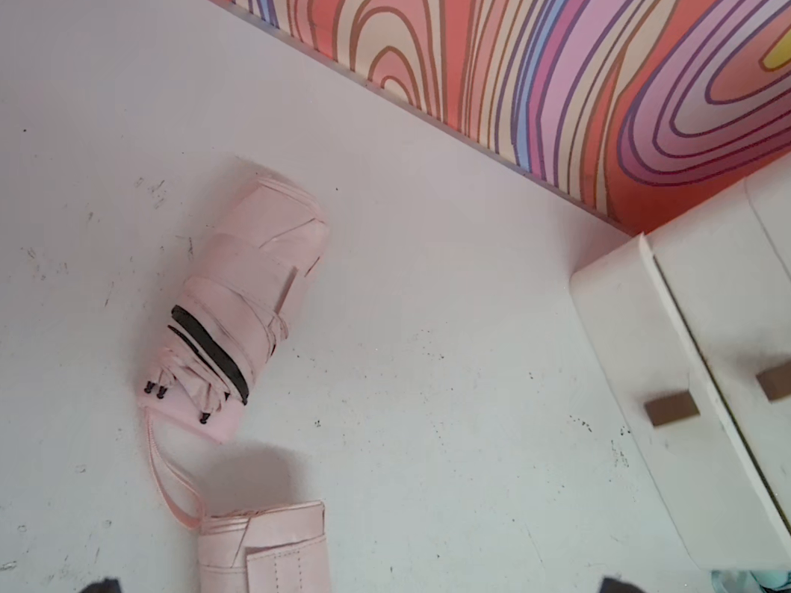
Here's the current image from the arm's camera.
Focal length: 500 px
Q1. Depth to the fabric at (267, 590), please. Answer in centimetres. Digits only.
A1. 23.2

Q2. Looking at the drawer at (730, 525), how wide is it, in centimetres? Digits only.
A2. 7.7

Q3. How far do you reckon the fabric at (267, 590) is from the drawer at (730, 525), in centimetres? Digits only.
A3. 38.4

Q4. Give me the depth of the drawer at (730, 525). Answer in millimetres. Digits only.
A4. 404

